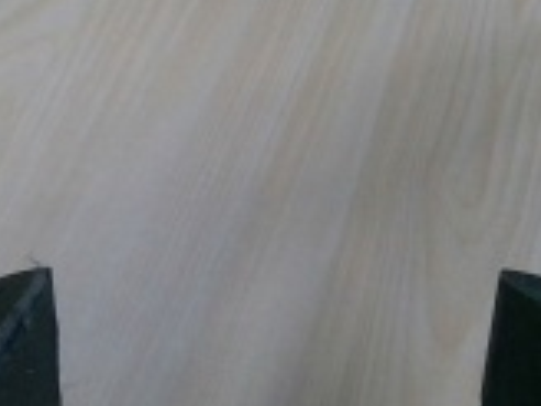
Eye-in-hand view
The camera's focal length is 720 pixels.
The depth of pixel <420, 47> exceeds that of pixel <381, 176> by 4.0 centimetres.
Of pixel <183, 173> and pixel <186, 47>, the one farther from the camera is pixel <186, 47>.
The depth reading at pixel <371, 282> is 21.4 centimetres.
